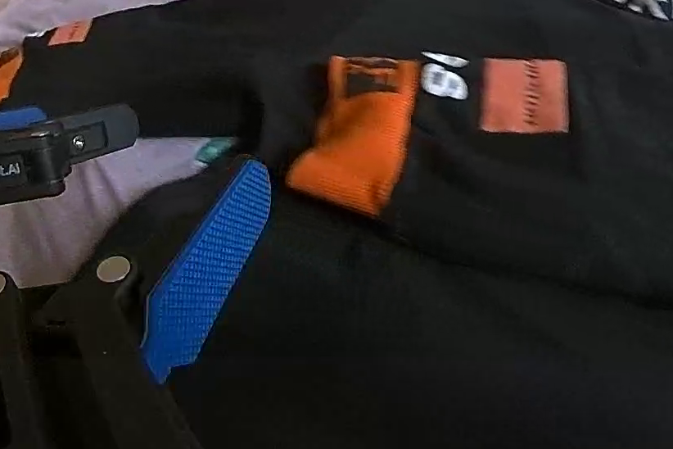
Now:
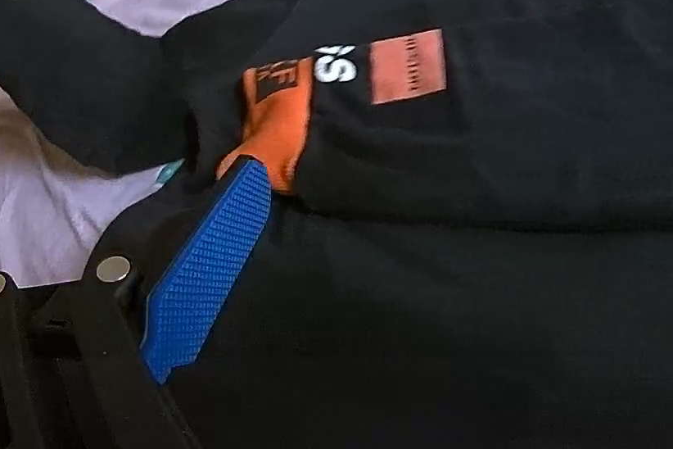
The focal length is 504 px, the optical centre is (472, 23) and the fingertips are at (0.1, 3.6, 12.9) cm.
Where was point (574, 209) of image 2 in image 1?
out of view
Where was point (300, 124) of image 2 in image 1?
[399, 138]
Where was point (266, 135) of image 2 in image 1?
[352, 141]
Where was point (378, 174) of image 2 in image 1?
[481, 214]
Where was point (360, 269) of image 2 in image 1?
[447, 317]
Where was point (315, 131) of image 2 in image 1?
[414, 149]
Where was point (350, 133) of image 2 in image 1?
[454, 160]
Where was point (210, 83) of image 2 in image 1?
[280, 60]
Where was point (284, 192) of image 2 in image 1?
[371, 216]
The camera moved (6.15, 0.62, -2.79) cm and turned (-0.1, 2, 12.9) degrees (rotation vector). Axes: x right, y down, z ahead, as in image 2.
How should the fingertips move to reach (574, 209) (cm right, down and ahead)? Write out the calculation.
Same point in image 1: out of view, so can't triangulate
Estimated depth ≈ 20.4 cm
Right of the camera ≈ 4.4 cm
Down from the camera ≈ 8.0 cm
Offset = (right, down, depth) − fingertips = (4.4, 8.0, 20.4) − (0.1, 3.6, 12.9) = (4.3, 4.4, 7.5) cm
Would closing now pinch that exact spot? no
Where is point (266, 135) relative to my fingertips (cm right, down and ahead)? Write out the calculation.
Same point in image 1: (352, 141)
Lens distortion: too large to triangulate
Estimated depth ≈ 25.0 cm
Right of the camera ≈ -11.1 cm
Down from the camera ≈ 6.0 cm
Offset = (right, down, depth) − fingertips = (-11.1, 6.0, 25.0) − (0.1, 3.6, 12.9) = (-11.2, 2.4, 12.1) cm
Would closing now pinch that exact spot? no
